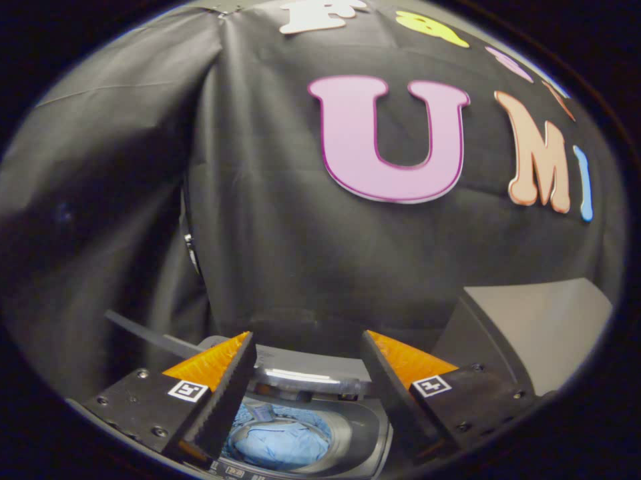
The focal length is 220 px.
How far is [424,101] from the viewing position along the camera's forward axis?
220 mm

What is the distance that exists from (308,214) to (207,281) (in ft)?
0.69

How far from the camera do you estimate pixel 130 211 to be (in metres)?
0.26

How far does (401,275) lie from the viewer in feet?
1.00

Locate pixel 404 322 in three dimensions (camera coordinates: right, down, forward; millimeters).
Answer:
(145, 158, 327)

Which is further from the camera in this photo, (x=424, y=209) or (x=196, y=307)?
(x=196, y=307)

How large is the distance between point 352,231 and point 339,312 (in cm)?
15.4

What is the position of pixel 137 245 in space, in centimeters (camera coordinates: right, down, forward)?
(-31.4, 0.7, 27.9)

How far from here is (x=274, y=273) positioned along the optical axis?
0.33 m

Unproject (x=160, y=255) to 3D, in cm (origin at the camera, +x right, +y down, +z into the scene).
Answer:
(-27.9, 2.7, 30.9)

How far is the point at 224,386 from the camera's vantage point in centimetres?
7.1

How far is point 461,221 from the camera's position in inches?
10.21

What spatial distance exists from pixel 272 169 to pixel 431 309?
35.2 cm

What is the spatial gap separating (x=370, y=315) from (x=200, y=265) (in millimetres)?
294

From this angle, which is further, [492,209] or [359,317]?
[359,317]

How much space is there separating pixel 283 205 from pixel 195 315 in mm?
273

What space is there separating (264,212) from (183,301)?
0.23 meters

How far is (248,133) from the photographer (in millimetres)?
268

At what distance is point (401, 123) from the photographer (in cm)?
23.9

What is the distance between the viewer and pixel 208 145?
270 mm

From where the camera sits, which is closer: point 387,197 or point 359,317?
point 387,197
